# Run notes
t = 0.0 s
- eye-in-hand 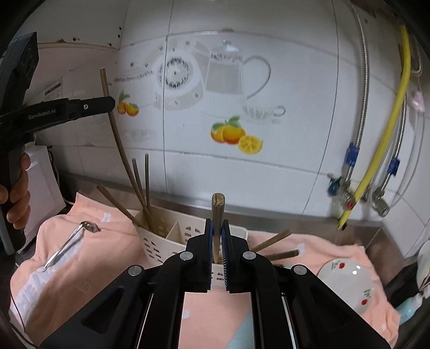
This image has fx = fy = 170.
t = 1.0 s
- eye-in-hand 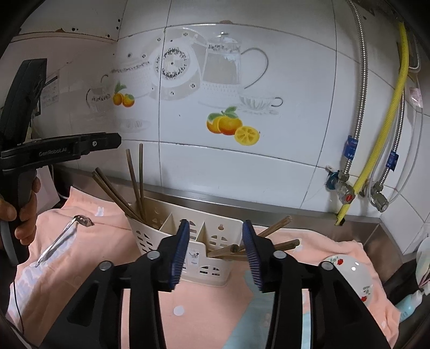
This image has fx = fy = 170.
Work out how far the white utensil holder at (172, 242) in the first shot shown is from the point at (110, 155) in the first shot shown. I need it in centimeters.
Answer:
The distance is about 29.5 centimeters.
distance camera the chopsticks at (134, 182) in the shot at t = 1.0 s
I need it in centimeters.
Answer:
About 26.8 centimeters from the camera.
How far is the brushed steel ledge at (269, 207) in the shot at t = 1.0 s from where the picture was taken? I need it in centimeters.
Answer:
The camera is 34.6 centimeters from the brushed steel ledge at (269, 207) in the shot at t = 1.0 s.
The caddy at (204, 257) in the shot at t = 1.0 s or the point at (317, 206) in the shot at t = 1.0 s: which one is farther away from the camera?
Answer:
My answer is the point at (317, 206) in the shot at t = 1.0 s.
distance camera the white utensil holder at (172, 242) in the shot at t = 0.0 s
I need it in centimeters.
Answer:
The white utensil holder at (172, 242) in the shot at t = 0.0 s sits about 23.3 centimeters away.
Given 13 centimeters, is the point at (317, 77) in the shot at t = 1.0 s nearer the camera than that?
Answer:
No
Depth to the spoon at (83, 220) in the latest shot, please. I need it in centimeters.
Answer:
Depth: 33.7 centimeters.
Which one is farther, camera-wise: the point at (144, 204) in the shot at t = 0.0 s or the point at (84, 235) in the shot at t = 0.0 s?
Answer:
The point at (84, 235) in the shot at t = 0.0 s, I'd say.
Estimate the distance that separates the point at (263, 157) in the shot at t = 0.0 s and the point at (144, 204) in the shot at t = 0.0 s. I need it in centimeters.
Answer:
~23.8 centimeters
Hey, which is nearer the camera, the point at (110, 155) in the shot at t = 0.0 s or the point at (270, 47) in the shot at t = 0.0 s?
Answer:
The point at (270, 47) in the shot at t = 0.0 s is nearer.
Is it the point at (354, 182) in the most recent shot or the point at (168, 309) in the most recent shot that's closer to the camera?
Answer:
The closer one is the point at (168, 309) in the most recent shot.
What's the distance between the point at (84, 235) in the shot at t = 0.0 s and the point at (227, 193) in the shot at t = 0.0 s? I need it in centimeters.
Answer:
Best guess: 41.4 centimeters.
